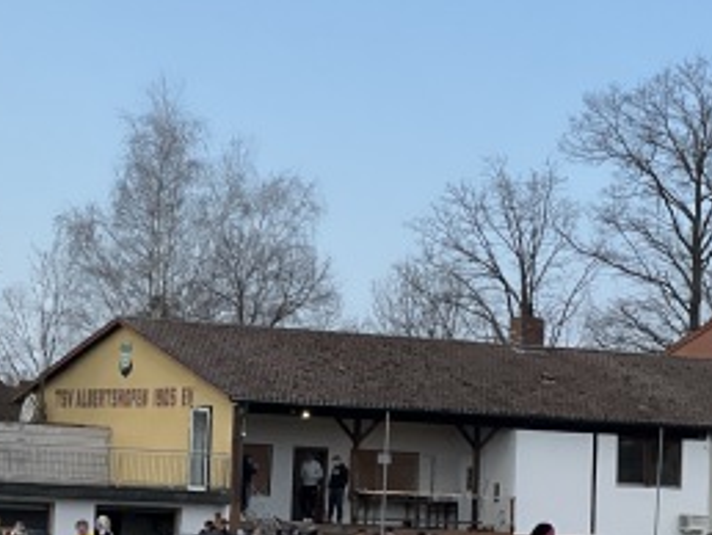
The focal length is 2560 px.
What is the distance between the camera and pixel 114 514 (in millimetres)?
62999

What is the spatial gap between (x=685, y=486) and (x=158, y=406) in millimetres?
13673

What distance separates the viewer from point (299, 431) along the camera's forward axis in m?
64.5

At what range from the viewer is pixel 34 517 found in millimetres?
62549

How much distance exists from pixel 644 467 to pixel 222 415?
11.3 metres

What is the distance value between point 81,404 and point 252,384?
801cm

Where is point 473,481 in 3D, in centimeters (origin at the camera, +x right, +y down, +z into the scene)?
(298, 544, 6597)

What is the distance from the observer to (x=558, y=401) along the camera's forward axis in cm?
6619

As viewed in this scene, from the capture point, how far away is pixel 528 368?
226 ft

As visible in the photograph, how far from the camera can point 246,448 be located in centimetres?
6379

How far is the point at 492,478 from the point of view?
6575 centimetres

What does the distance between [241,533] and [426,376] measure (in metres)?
9.65

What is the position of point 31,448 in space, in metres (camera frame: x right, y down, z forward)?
(-8.21, 4.59, 64.93)

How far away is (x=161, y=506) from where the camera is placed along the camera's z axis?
203ft

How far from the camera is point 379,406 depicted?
6355 centimetres

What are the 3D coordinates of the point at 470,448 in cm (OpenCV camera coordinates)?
(291, 461, 6612)

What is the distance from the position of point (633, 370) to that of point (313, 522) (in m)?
11.9

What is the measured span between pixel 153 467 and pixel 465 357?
31.4 ft
